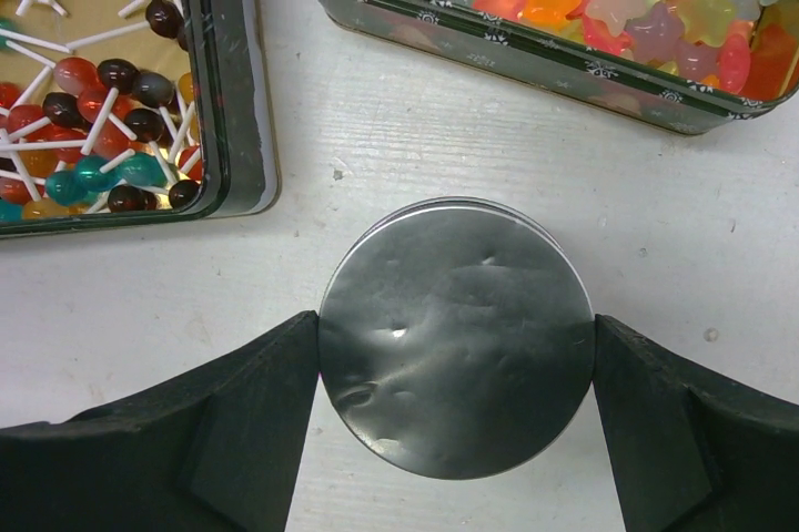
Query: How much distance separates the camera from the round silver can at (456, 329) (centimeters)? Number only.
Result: 13.6
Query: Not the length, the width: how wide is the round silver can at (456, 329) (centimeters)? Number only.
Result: 7.9
